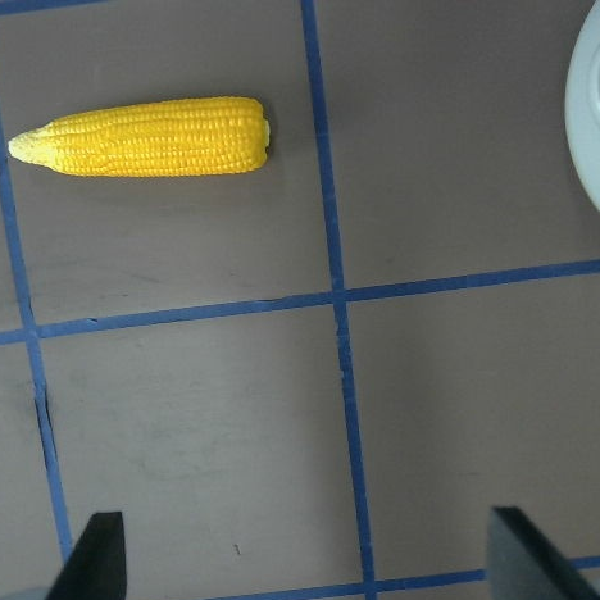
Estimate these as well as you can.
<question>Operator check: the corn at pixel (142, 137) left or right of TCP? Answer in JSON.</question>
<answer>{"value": "left"}</answer>
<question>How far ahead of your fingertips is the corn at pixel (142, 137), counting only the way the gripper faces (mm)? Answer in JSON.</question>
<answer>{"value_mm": 253}</answer>
